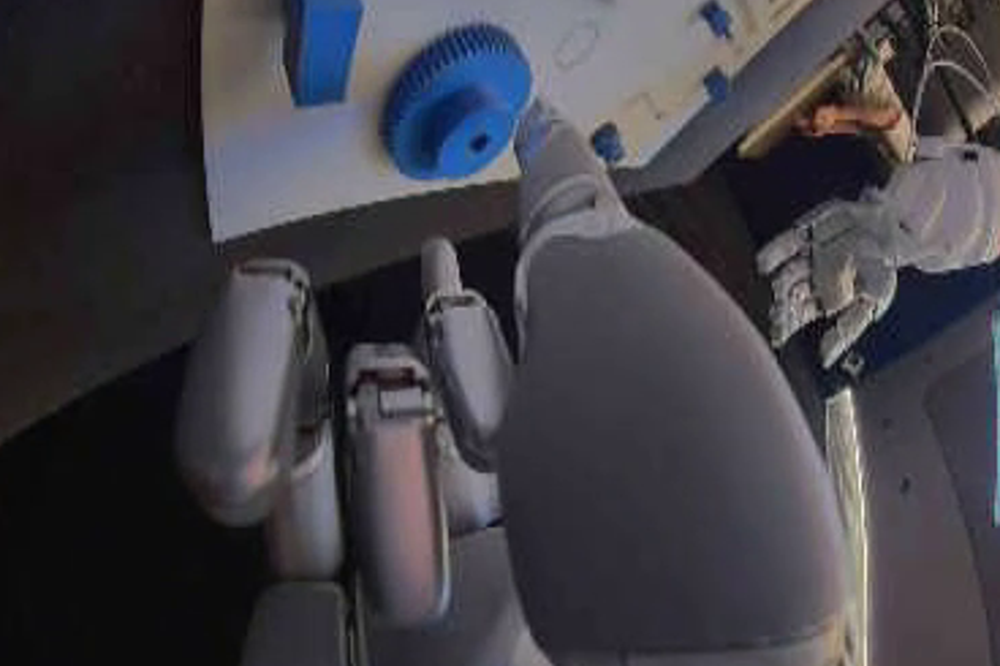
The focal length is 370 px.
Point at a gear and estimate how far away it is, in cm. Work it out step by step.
Position in the image: (455, 101)
Opposite edges: (419, 177), (494, 26)
Size in the image = sqrt((494 - 419)^2 + (177 - 26)^2) = 169 px
True size ≈ 5.6 cm
Depth = focal length * true size / size in the image = 370 * 5.6 / 169 = 12.3 cm
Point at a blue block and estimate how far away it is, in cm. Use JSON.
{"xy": [319, 20], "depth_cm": 5.6}
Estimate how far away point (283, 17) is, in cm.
6.9
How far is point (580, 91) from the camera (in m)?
0.188
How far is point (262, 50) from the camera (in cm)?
7.2
